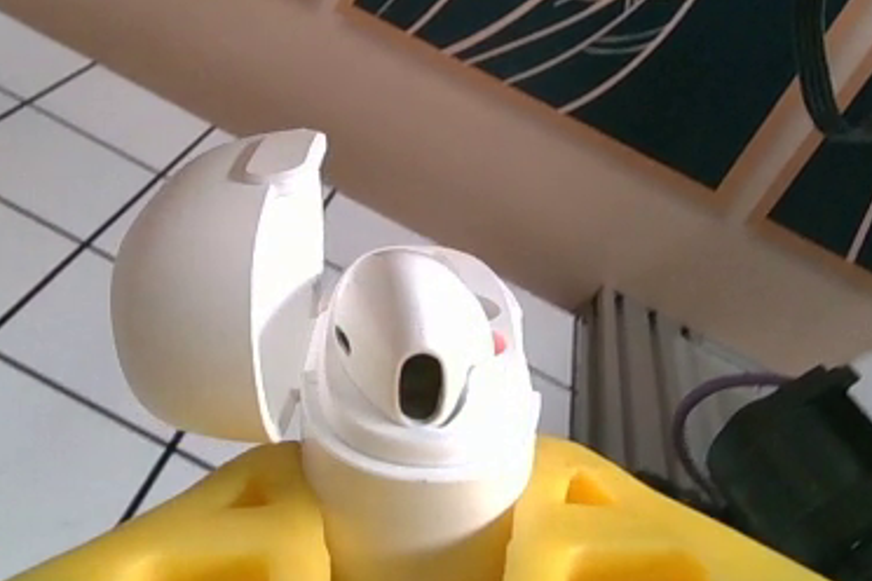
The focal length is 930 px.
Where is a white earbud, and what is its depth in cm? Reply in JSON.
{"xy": [409, 331], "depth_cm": 7.4}
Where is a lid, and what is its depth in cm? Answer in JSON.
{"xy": [216, 277], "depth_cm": 7.8}
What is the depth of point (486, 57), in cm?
69.4
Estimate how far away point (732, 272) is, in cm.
72.0
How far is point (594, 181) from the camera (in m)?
0.713
